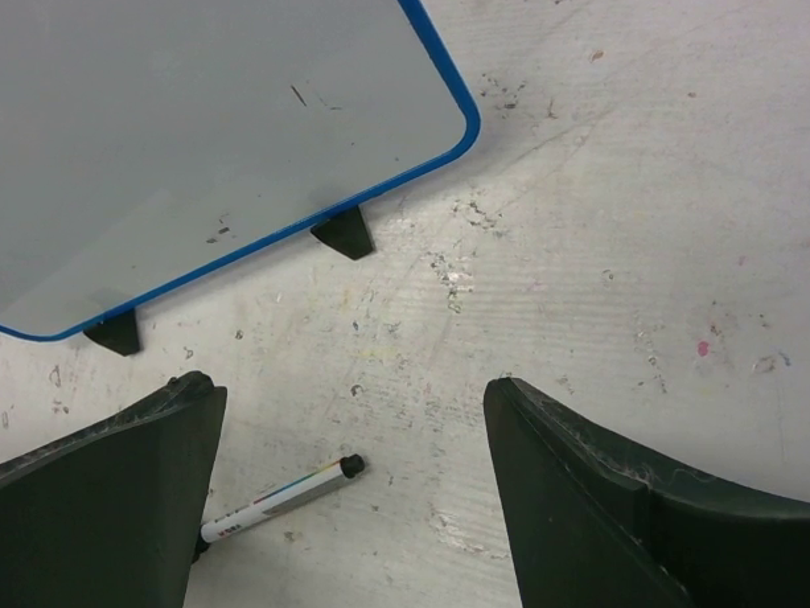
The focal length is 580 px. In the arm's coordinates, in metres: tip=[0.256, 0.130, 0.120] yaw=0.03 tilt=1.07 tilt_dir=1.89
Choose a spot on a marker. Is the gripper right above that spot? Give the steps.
Marker: at (341, 471)
Going straight down, the gripper lands at: (478, 383)
Offset right in the image: about -0.066 m
Offset up in the image: about -0.042 m
Image right, in the arm's axes = (cos(yaw), sin(yaw)) = (cos(0.03), sin(0.03)) = (1.000, 0.030)
Image up, in the arm's axes = (-sin(yaw), cos(yaw)) = (-0.030, 1.000)
Move = offset right * image right + offset up * image up = -0.066 * (1.000, 0.030) + (-0.042) * (-0.030, 1.000) = (-0.065, -0.044) m
New position = tip + move = (0.256, 0.130) + (-0.065, -0.044) = (0.191, 0.086) m
Length of the move = sqrt((-0.065)^2 + (-0.044)^2) = 0.078 m
Lined up (within 0.02 m)? 0.078 >= 0.02, so no
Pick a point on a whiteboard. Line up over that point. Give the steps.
Whiteboard: at (73, 144)
Going straight down, the gripper lands at: (478, 383)
Offset right in the image: about -0.130 m
Offset up in the image: about 0.094 m
Image right, in the arm's axes = (cos(yaw), sin(yaw)) = (cos(0.03), sin(0.03)) = (1.000, 0.030)
Image up, in the arm's axes = (-sin(yaw), cos(yaw)) = (-0.030, 1.000)
Move = offset right * image right + offset up * image up = -0.130 * (1.000, 0.030) + 0.094 * (-0.030, 1.000) = (-0.133, 0.090) m
New position = tip + move = (0.256, 0.130) + (-0.133, 0.090) = (0.123, 0.220) m
Length of the move = sqrt((-0.133)^2 + 0.090^2) = 0.161 m
Lined up before the move (within 0.02 m)? 0.161 >= 0.02, so no
